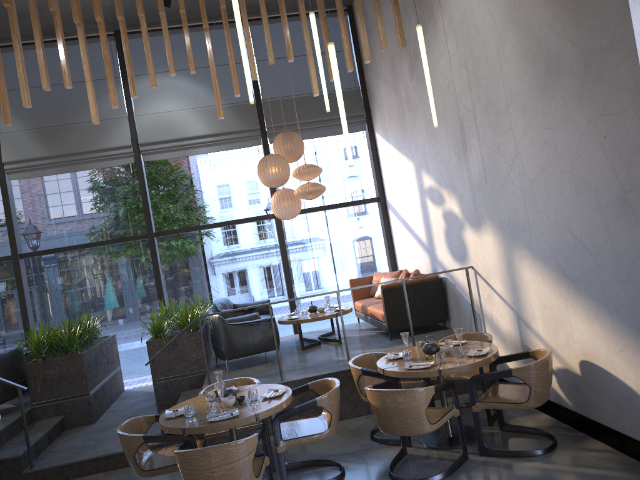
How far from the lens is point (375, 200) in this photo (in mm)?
9499

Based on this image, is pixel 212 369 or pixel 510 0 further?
pixel 212 369

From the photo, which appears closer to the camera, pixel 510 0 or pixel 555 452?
pixel 555 452

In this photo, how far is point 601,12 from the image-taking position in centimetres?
364

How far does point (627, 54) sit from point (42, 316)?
28.3 feet

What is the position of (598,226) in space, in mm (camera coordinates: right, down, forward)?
(2027, -98, 4034)

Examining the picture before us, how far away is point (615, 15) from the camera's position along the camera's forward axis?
3.53 m

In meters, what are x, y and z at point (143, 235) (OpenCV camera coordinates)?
(-2.85, -0.08, 8.94)

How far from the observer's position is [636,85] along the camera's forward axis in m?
3.44

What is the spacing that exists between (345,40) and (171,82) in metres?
3.67

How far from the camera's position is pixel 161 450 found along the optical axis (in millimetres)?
4714

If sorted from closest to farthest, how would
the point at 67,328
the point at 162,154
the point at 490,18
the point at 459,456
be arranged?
the point at 459,456 → the point at 490,18 → the point at 67,328 → the point at 162,154

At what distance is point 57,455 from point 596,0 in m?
6.43

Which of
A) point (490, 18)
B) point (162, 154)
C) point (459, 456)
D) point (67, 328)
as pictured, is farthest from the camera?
point (162, 154)

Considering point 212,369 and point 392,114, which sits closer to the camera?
point 212,369

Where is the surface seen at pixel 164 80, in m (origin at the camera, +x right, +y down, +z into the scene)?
(-2.55, -2.60, 9.05)

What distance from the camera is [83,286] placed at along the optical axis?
893cm

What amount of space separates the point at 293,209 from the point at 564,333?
174 inches

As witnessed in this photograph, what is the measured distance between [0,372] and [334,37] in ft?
23.2

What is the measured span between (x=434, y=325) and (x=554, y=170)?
3780mm

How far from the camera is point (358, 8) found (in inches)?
262

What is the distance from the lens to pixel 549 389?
4432 millimetres

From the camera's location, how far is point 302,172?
26.9 ft
